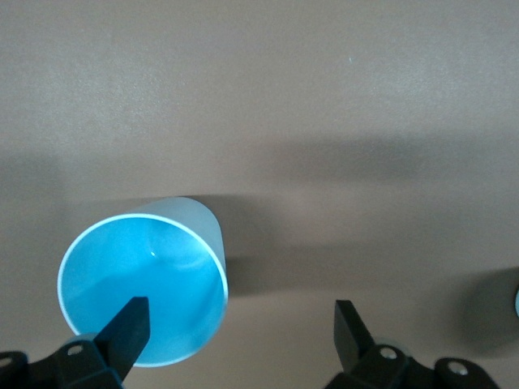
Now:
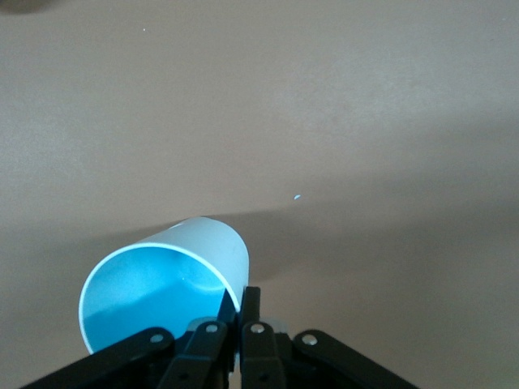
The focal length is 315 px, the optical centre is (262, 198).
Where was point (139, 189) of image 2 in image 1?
[495, 222]
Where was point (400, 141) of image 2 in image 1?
out of view
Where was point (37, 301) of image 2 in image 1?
[334, 347]
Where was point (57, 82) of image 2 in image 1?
[434, 64]
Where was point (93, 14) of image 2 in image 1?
out of view
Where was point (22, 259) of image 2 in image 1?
[329, 296]
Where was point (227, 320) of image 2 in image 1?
on the gripper
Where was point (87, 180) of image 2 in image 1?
[434, 204]
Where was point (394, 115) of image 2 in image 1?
out of view
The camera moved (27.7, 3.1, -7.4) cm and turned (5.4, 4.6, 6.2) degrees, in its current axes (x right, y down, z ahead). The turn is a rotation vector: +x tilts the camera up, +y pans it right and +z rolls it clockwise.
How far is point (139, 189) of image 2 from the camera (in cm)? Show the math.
Same point in image 1: (495, 222)
Lens distortion: small
With the camera's turn undone = (495, 222) rotated by (-5.4, -4.6, -6.2) degrees = (462, 227)
Disparity in x = 462 - 139 = 323 px
Pixels from centre = 462 - 262 = 200 px
Depth = (focal length · move right - pixels from centre · move ahead) / disparity = (315 · 27.7 - 200 · (-7.4)) / 323 = (8725.5 - (-1480)) / 323 = 10205.5 / 323 = 31.6 cm
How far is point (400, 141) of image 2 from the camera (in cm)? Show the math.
Same point in image 1: out of view, so can't triangulate
Estimated depth ≈ 34.2 cm
